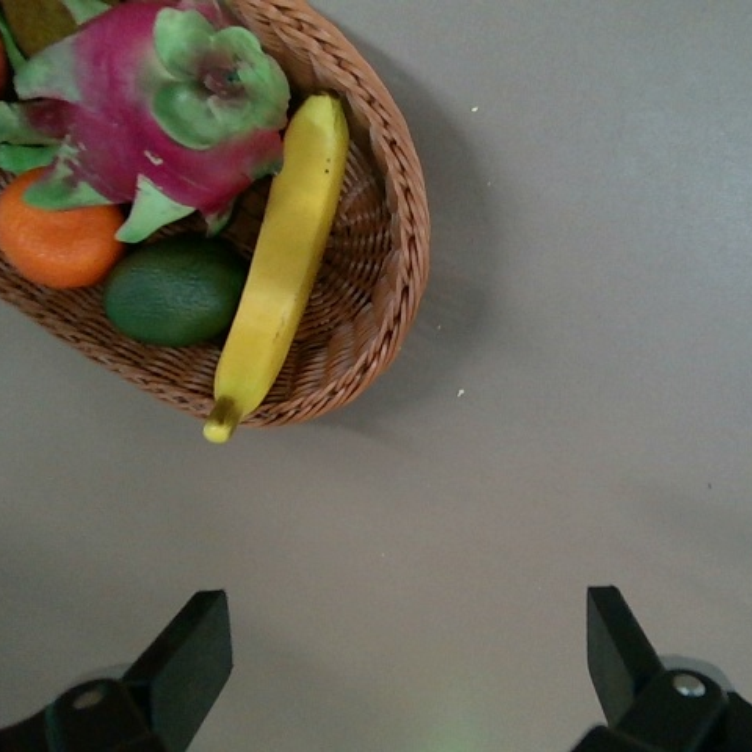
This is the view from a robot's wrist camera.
Q: Which side of the banana are the jaws on in the picture, left or right?
A: left B: right
A: B
Q: Which vertical direction in the frame moves the gripper away from the banana?
A: up B: down
A: B
Q: Quick check: if the gripper pushes 130 mm straight ahead, do the fingertips go beyond the banana?
A: No B: Yes
A: A
